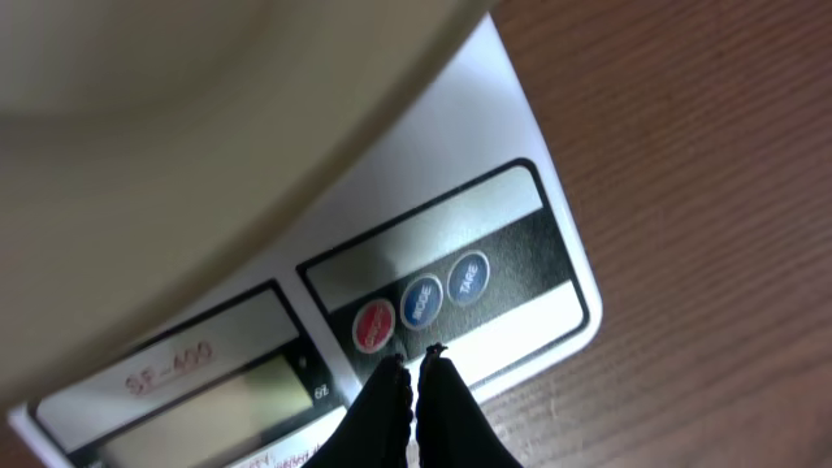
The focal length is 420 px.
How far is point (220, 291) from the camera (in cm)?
10.5
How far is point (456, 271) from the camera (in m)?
0.11
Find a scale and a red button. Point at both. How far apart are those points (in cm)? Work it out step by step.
Scale: pixel (432, 255), depth ≈ 11.2 cm
Red button: pixel (373, 323), depth ≈ 11.3 cm
Difference across the image ≈ 2.4 cm
Depth difference = 11.3 - 11.2 = 0.1 cm
Straight-line distance = √(difference across the image² + depth difference²) = √(2.4² + 0.1²) = 2.4 cm
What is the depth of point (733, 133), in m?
0.14
